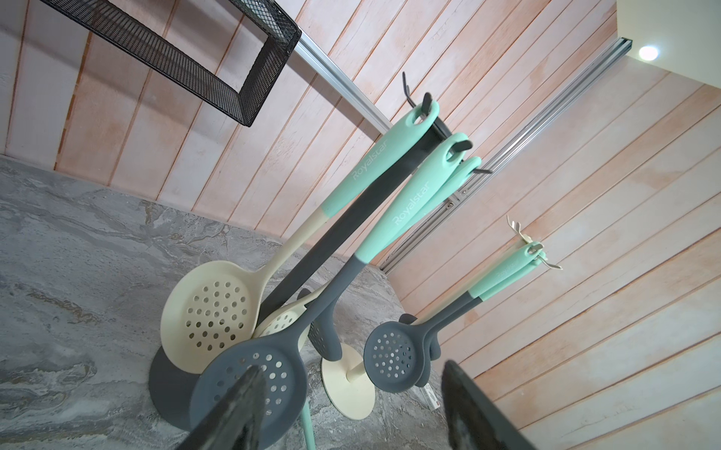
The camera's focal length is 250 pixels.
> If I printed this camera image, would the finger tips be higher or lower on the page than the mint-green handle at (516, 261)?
lower
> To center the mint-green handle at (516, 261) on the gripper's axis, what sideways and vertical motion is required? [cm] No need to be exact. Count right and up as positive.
(+22, -10)
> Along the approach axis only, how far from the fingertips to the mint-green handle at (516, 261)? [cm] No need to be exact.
23
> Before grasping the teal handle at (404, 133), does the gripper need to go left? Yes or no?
no
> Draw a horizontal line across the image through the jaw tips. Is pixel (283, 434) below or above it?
below
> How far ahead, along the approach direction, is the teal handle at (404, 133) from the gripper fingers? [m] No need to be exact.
0.12
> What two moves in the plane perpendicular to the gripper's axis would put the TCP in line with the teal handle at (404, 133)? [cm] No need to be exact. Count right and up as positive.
(+3, +7)
